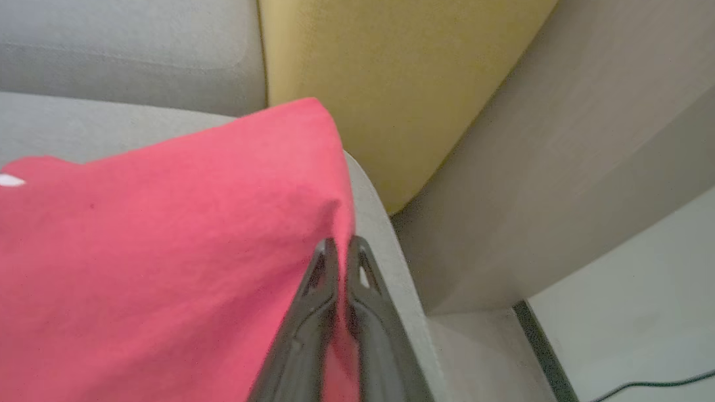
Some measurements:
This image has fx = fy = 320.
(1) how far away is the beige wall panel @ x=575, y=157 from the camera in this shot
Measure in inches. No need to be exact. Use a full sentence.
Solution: The range from the camera to the beige wall panel @ x=575, y=157 is 16 inches.
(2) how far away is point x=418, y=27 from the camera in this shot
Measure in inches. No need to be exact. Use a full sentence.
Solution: The range from the camera to point x=418, y=27 is 15 inches.
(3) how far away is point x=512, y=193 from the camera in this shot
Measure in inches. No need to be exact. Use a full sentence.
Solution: The range from the camera to point x=512, y=193 is 19 inches.
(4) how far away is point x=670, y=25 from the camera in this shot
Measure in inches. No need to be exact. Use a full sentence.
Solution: The range from the camera to point x=670, y=25 is 13 inches.
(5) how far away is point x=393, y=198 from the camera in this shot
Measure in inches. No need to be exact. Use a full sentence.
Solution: The range from the camera to point x=393, y=198 is 23 inches.
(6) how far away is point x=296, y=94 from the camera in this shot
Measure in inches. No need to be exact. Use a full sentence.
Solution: The range from the camera to point x=296, y=94 is 17 inches.
